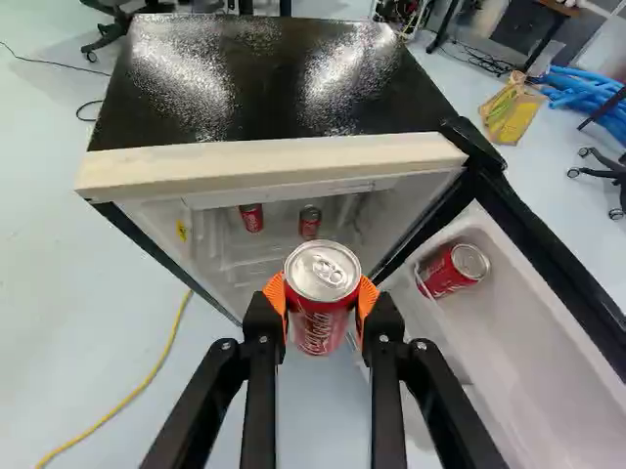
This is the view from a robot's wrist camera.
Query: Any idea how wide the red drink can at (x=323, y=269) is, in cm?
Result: about 5.0 cm
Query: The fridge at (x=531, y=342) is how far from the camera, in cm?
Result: about 30.2 cm
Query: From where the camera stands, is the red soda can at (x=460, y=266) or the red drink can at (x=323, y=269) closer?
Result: the red drink can
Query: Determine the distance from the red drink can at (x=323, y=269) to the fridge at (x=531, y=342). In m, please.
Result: about 0.322 m
